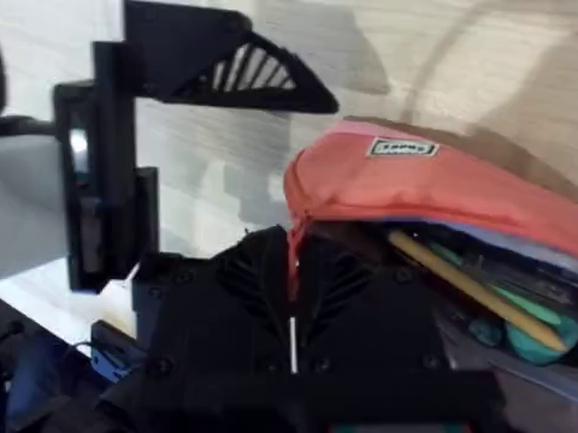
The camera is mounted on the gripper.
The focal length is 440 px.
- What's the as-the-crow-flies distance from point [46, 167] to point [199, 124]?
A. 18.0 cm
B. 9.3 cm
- A.
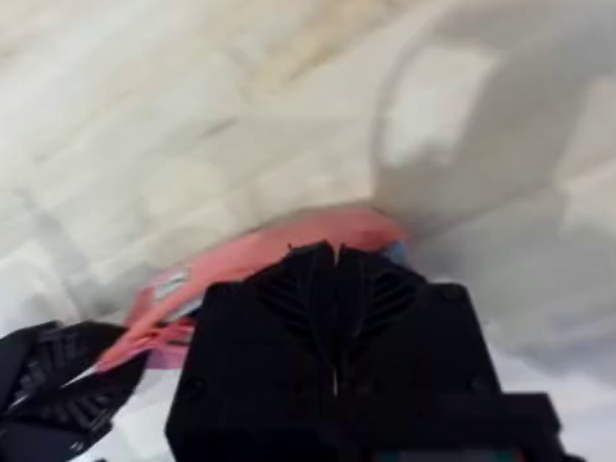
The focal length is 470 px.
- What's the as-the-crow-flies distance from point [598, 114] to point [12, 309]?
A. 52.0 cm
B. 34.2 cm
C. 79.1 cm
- A.
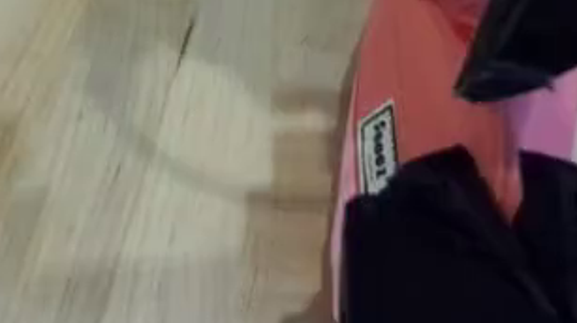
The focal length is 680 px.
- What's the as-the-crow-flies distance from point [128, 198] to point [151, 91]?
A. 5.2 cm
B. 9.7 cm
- A.
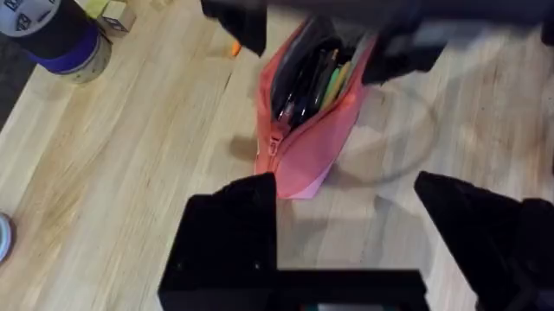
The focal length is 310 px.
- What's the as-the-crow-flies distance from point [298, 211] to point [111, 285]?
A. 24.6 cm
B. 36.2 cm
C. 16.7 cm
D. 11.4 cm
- A.
